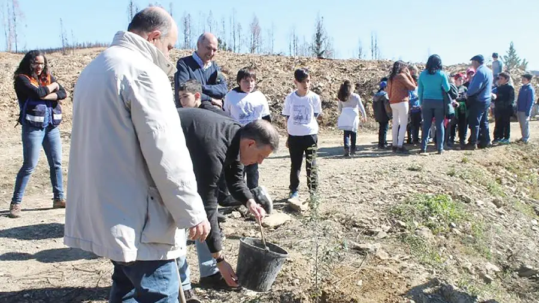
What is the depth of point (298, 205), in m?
6.05
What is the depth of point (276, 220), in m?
5.58
